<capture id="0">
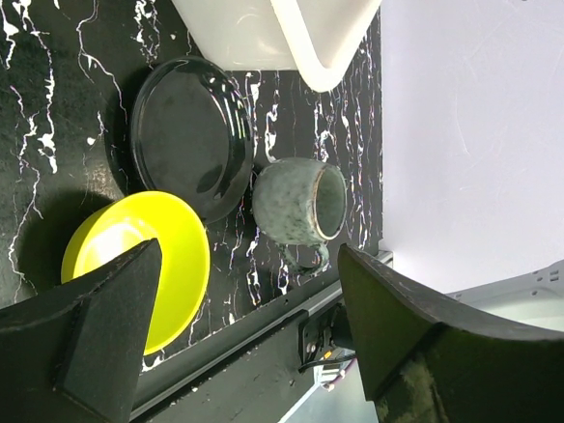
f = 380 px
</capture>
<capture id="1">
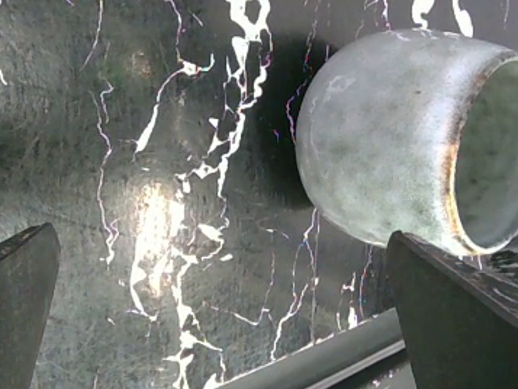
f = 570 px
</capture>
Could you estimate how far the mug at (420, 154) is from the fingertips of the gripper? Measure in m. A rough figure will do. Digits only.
0.09
